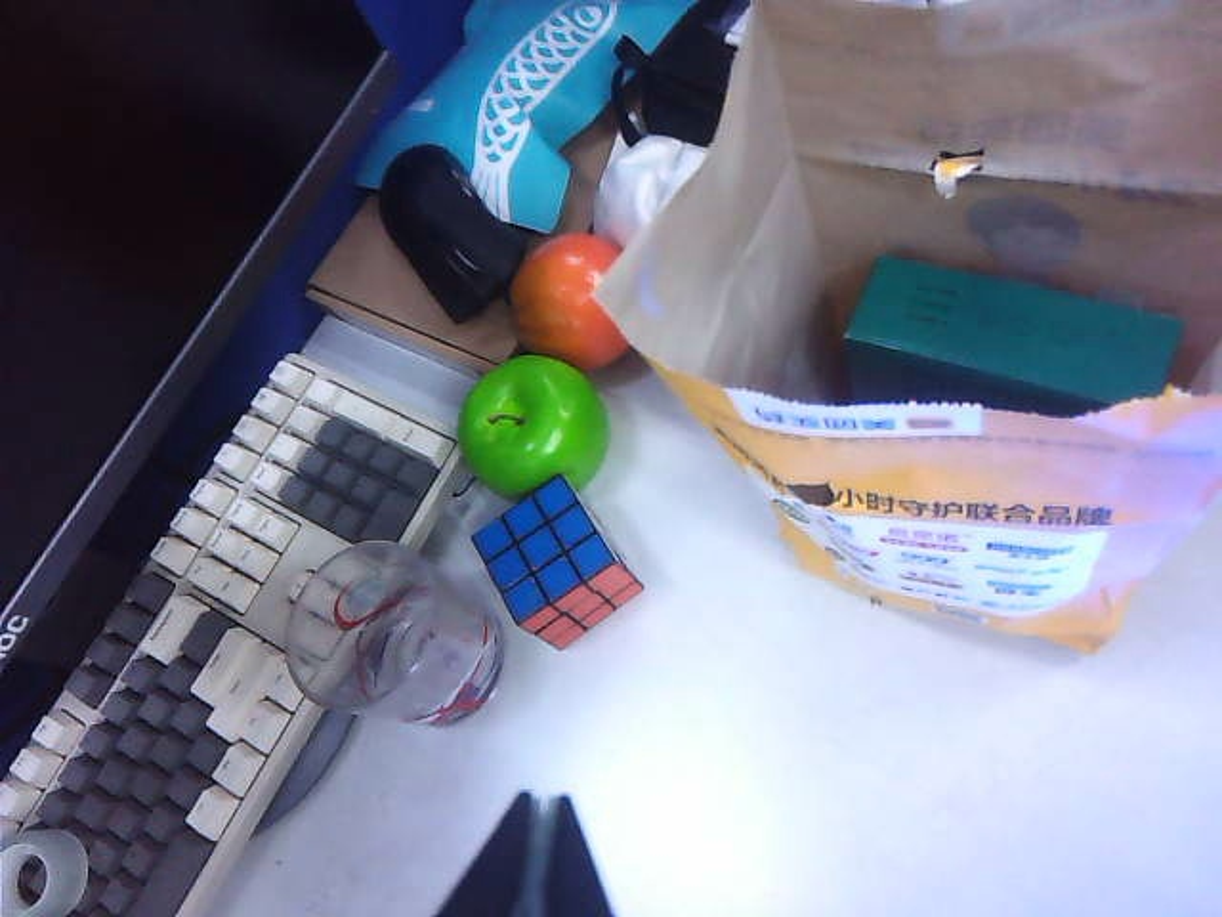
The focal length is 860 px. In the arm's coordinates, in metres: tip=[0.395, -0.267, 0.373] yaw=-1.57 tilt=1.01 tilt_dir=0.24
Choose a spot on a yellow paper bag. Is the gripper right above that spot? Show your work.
Yellow paper bag: at (953, 526)
Spot straight below the gripper: (873, 881)
Offset right in the image ≈ 0.050 m
Offset up in the image ≈ 0.087 m
Image right, in the arm's axes = (cos(yaw), sin(yaw)) = (cos(-1.57), sin(-1.57)) = (0.001, -1.000)
Image up, in the arm's axes = (-sin(yaw), cos(yaw)) = (1.000, 0.001)
Move = offset right × image right + offset up × image up = 0.050 × (0.001, -1.000) + 0.087 × (1.000, 0.001) = (0.087, -0.050) m
Target = tip + move = (0.395, -0.267) + (0.087, -0.050) = (0.482, -0.317) m
Distance to move = √(0.087² + (-0.050)²) = 0.100 m
Lined up (within 0.02 m)? 0.100 ≥ 0.02, so no
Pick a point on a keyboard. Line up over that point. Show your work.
Keyboard: at (209, 633)
Spot straight below the gripper: (873, 881)
Offset right in the image ≈ -0.333 m
Offset up in the image ≈ 0.115 m
Image right, in the arm's axes = (cos(yaw), sin(yaw)) = (cos(-1.57), sin(-1.57)) = (0.001, -1.000)
Image up, in the arm's axes = (-sin(yaw), cos(yaw)) = (1.000, 0.001)
Move = offset right × image right + offset up × image up = -0.333 × (0.001, -1.000) + 0.115 × (1.000, 0.001) = (0.115, 0.333) m
Target = tip + move = (0.395, -0.267) + (0.115, 0.333) = (0.510, 0.066) m
Distance to move = √(0.115² + 0.333²) = 0.352 m
Lined up to begin with (within 0.02 m)? 0.352 ≥ 0.02, so no
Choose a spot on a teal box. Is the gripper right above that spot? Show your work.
Teal box: at (1012, 335)
Spot straight below the gripper: (873, 881)
Offset right in the image ≈ 0.080 m
Offset up in the image ≈ 0.172 m
Image right, in the arm's axes = (cos(yaw), sin(yaw)) = (cos(-1.57), sin(-1.57)) = (0.001, -1.000)
Image up, in the arm's axes = (-sin(yaw), cos(yaw)) = (1.000, 0.001)
Move = offset right × image right + offset up × image up = 0.080 × (0.001, -1.000) + 0.172 × (1.000, 0.001) = (0.172, -0.080) m
Target = tip + move = (0.395, -0.267) + (0.172, -0.080) = (0.567, -0.347) m
Distance to move = √(0.172² + (-0.080)²) = 0.190 m
Lined up (within 0.02 m)? 0.190 ≥ 0.02, so no
